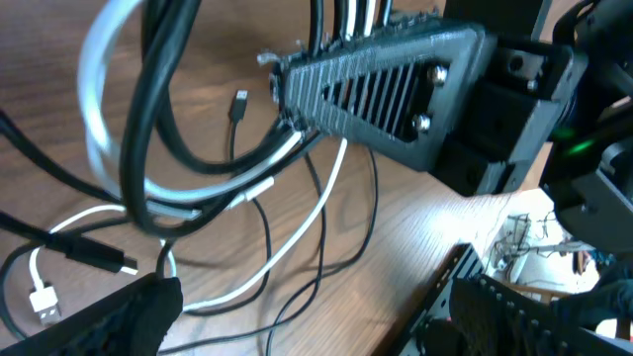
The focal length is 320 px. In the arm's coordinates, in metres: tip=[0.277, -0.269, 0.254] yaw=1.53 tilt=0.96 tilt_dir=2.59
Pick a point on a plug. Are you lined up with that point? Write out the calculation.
Plug: pixel (45, 303)
Going straight down, the gripper lands at: (154, 289)
Offset right in the picture ≈ -0.078 m
Offset up in the picture ≈ -0.011 m
Picture right, in the arm's axes = (cos(yaw), sin(yaw)) = (cos(1.53), sin(1.53)) = (0.041, 0.999)
Picture up, in the arm's axes = (-sin(yaw), cos(yaw)) = (-0.999, 0.041)
Move = offset right * picture right + offset up * picture up = -0.078 * (0.041, 0.999) + (-0.011) * (-0.999, 0.041) = (0.008, -0.078) m
Target = tip + move = (0.277, -0.269) + (0.008, -0.078) = (0.285, -0.347) m
Distance to move = sqrt(0.008^2 + (-0.078)^2) = 0.078 m
Lined up (within 0.02 m)? 0.078 >= 0.02, so no
